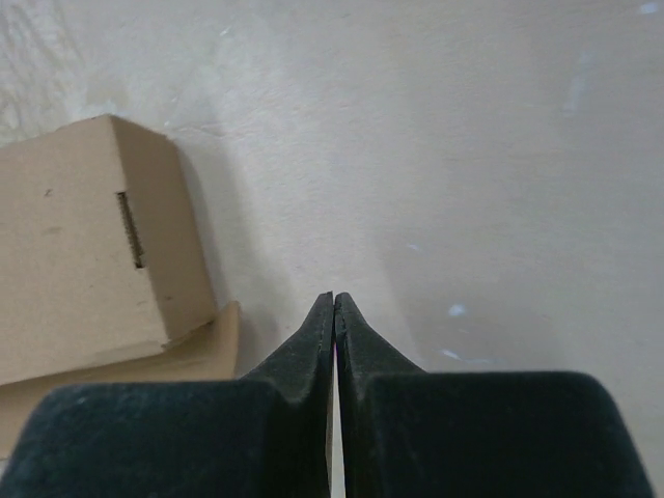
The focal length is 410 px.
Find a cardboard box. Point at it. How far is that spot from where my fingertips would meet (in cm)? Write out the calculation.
Where the fingertips would meet: pixel (335, 298), depth: about 15.0 cm
Cardboard box: pixel (107, 282), depth: about 15.4 cm
Ahead = object depth - fingertip depth = 15.4 - 15.0 = 0.4 cm
Right of the fingertips: about -8.7 cm
Down from the fingertips: about -0.5 cm
Straight-line distance = sqrt(ahead^2 + right^2 + down^2) = sqrt(0.4^2 + (-8.7)^2 + (-0.5)^2) = 8.7 cm
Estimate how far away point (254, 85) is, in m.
0.199
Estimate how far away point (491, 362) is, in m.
0.198
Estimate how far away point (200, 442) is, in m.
0.031
